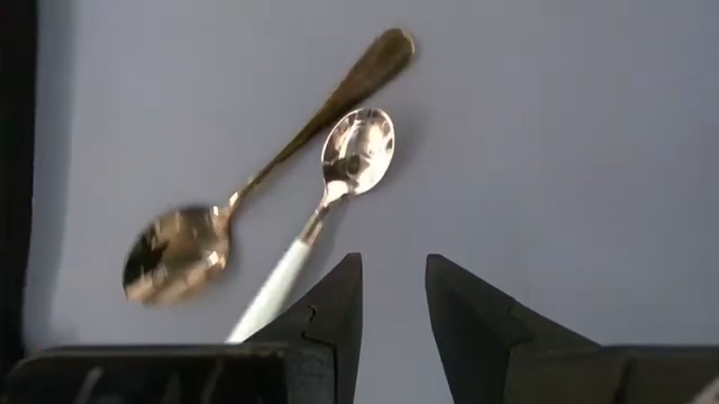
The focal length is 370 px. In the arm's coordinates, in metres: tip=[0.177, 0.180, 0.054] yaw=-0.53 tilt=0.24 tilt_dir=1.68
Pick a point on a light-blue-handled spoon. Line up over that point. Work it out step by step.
Light-blue-handled spoon: at (326, 208)
Going straight down, the gripper lands at: (404, 227)
Offset right in the image ~ -0.036 m
Offset up in the image ~ 0.009 m
Image right, in the arm's axes = (cos(yaw), sin(yaw)) = (cos(-0.53), sin(-0.53)) = (0.863, -0.506)
Image up, in the arm's axes = (-sin(yaw), cos(yaw)) = (0.506, 0.863)
Move = offset right * image right + offset up * image up = -0.036 * (0.863, -0.506) + 0.009 * (0.506, 0.863) = (-0.027, 0.026) m
New position = tip + move = (0.177, 0.180) + (-0.027, 0.026) = (0.150, 0.206) m
Distance to move = sqrt((-0.027)**2 + 0.026**2) = 0.037 m
Lined up before moving (within 0.02 m)? 0.037 >= 0.02, so no
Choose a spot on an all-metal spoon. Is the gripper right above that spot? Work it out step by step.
All-metal spoon: at (243, 196)
Going straight down, the gripper lands at: (404, 227)
Offset right in the image ~ -0.077 m
Offset up in the image ~ 0.014 m
Image right, in the arm's axes = (cos(yaw), sin(yaw)) = (cos(-0.53), sin(-0.53)) = (0.863, -0.506)
Image up, in the arm's axes = (-sin(yaw), cos(yaw)) = (0.506, 0.863)
Move = offset right * image right + offset up * image up = -0.077 * (0.863, -0.506) + 0.014 * (0.506, 0.863) = (-0.059, 0.051) m
New position = tip + move = (0.177, 0.180) + (-0.059, 0.051) = (0.118, 0.231) m
Distance to move = sqrt((-0.059)**2 + 0.051**2) = 0.078 m
Lined up (within 0.02 m)? 0.078 >= 0.02, so no
